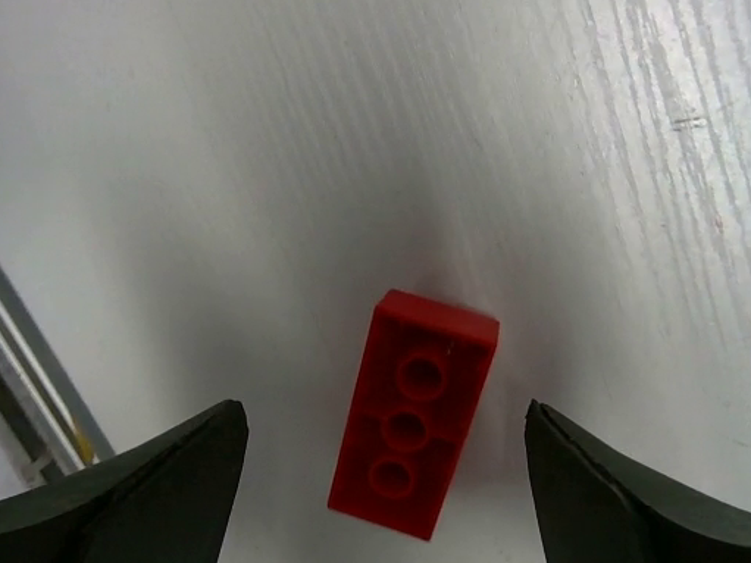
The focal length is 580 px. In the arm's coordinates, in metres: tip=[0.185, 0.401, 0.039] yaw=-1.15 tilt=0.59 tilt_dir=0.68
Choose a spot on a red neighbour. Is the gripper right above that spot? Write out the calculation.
Red neighbour: pixel (429, 350)
Going straight down, the gripper lands at: (387, 411)
Offset right in the picture ≈ 0.011 m
Offset up in the picture ≈ 0.018 m
Picture right, in the arm's axes = (cos(yaw), sin(yaw)) = (cos(-1.15), sin(-1.15)) = (0.408, -0.913)
Picture up, in the arm's axes = (-sin(yaw), cos(yaw)) = (0.913, 0.408)
Move = offset right × picture right + offset up × picture up = 0.011 × (0.408, -0.913) + 0.018 × (0.913, 0.408) = (0.021, -0.003) m
Goal = tip + move = (0.185, 0.401) + (0.021, -0.003) = (0.206, 0.398) m
Distance to move = √(0.021² + (-0.003)²) = 0.021 m
Lined up (within 0.02 m)? 0.021 ≥ 0.02, so no
